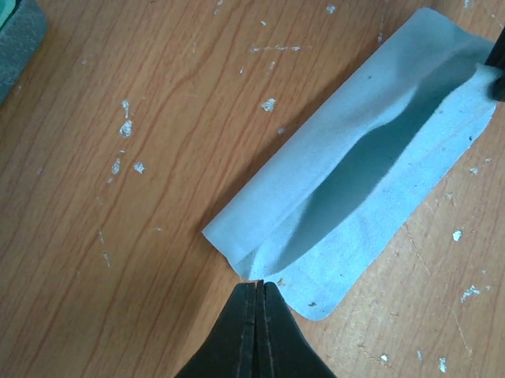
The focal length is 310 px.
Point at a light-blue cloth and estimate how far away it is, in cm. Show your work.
Location: (319, 212)
Endpoints: (260, 278), (483, 38)
Span in the image = sqrt((483 - 260)^2 + (278 - 38)^2) = 328 px
Actual span: about 13.0 cm
Depth = focal length * actual span / span in the image = 310 * 13.0 / 328 = 12.3 cm
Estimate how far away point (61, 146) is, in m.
0.12
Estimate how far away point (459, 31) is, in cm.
12.6
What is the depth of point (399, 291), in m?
0.13
